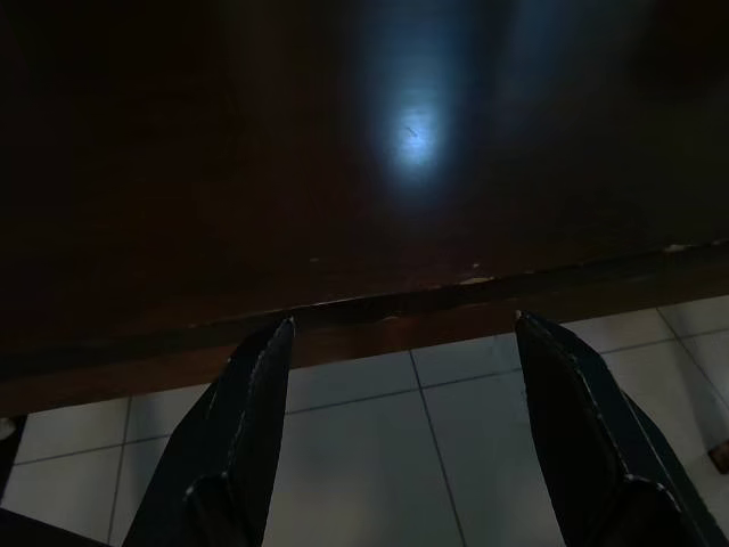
Question: I need to know which is nearer the camera, the spot at column 510, row 236 or the spot at column 450, row 405. Reply in plain English.
Answer: I'd say the spot at column 510, row 236.

Question: I need to know which is nearer the camera, the spot at column 703, row 413 or the spot at column 688, row 233. Reply in plain English.
Answer: I'd say the spot at column 688, row 233.

Question: I need to know which is nearer the camera, the spot at column 411, row 291 or the spot at column 535, row 189. Reply in plain English.
Answer: I'd say the spot at column 411, row 291.

Question: If you measured straight from the spot at column 510, row 236 to the spot at column 535, row 189 with a ruler, what would you get? Reply in plain English.
Answer: Roughly 2.8 cm in a straight line.

Question: How far is the spot at column 698, row 402 from where the picture was taken? Reply in plain English.
Answer: About 87.9 cm.

